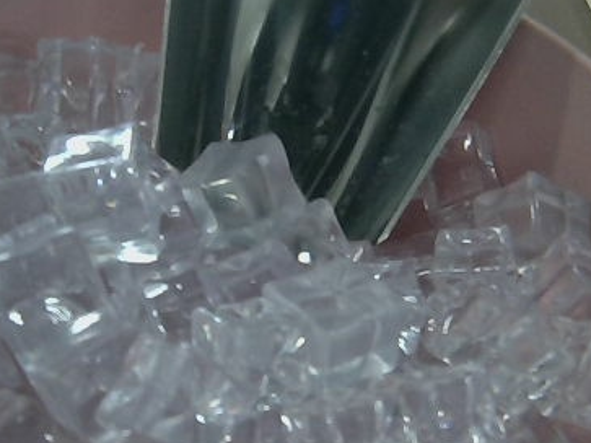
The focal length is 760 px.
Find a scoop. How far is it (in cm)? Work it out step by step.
Pixel: (345, 10)
Opposite edges: (165, 34), (492, 62)
Apparent size = sqrt((492 - 165)^2 + (62 - 34)^2) = 328 px
Physical size: about 8.9 cm
Distance = focal length * physical size / apparent size = 760 * 8.9 / 328 = 20.6 cm
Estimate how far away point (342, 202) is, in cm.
22.3
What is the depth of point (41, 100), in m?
0.208
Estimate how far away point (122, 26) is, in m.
0.226
